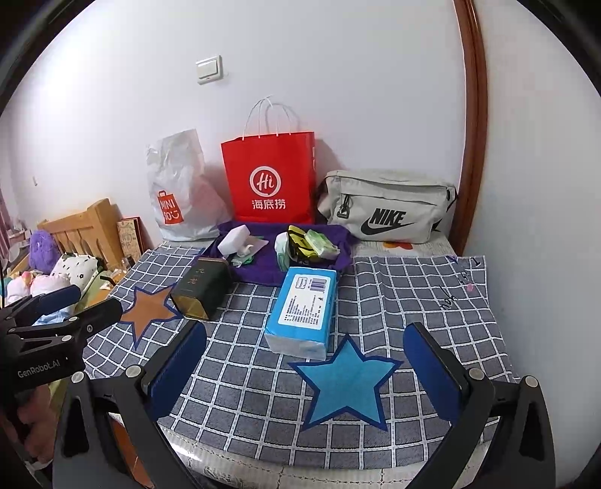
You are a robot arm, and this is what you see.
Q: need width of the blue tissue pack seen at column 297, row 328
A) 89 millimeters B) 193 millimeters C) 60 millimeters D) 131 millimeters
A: A) 89 millimeters
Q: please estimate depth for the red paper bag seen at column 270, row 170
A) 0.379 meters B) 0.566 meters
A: B) 0.566 meters
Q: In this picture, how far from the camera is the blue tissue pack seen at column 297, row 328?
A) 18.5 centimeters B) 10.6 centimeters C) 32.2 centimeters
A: C) 32.2 centimeters
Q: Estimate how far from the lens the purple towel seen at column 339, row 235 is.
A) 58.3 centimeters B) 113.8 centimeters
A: A) 58.3 centimeters
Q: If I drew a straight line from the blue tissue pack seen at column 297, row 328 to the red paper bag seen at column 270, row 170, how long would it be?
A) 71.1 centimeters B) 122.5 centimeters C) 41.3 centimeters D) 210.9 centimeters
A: C) 41.3 centimeters
